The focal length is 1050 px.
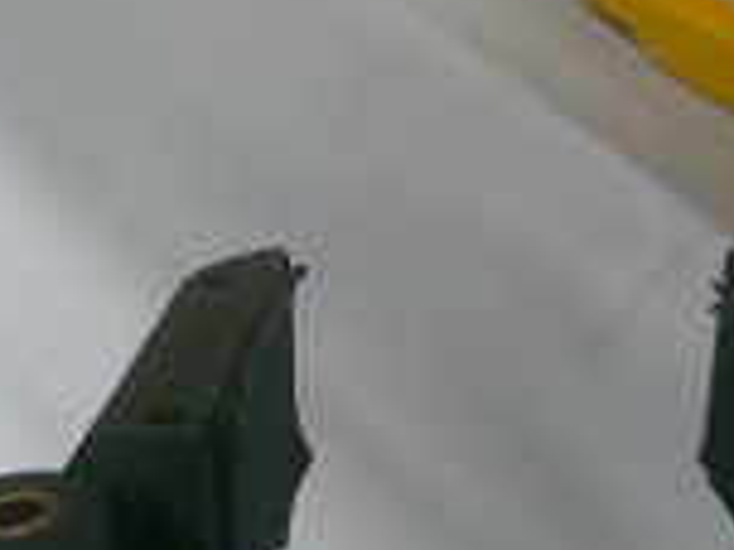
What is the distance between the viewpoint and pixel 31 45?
0.312m

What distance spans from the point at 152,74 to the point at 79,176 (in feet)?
0.124

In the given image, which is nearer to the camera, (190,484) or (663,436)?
(190,484)

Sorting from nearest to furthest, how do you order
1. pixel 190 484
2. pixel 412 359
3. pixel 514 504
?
pixel 190 484 → pixel 514 504 → pixel 412 359

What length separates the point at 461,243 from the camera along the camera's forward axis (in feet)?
0.861

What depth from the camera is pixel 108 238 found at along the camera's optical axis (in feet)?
0.898

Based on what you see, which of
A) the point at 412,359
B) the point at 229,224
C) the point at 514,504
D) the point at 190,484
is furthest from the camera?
the point at 229,224

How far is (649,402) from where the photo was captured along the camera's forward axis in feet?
0.773

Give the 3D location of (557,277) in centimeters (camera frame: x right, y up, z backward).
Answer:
(4.7, -0.1, -25.5)

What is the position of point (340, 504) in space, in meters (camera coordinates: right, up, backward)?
(-0.005, -0.051, -0.231)

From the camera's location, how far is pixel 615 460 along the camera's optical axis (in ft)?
0.753

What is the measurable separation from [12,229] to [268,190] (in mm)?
67

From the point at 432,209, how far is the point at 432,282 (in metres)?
0.021

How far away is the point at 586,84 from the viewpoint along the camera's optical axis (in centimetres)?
28.4

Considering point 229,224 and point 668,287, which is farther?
point 229,224

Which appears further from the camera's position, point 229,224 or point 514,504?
point 229,224

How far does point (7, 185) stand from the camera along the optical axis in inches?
11.27

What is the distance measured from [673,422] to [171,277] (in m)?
0.127

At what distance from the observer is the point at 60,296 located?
0.875 ft

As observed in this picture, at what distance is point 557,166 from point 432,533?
0.335 ft

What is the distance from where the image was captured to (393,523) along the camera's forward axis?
0.748ft

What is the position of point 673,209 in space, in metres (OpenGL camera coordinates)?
(0.077, 0.016, -0.261)

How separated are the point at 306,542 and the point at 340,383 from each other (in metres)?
0.038
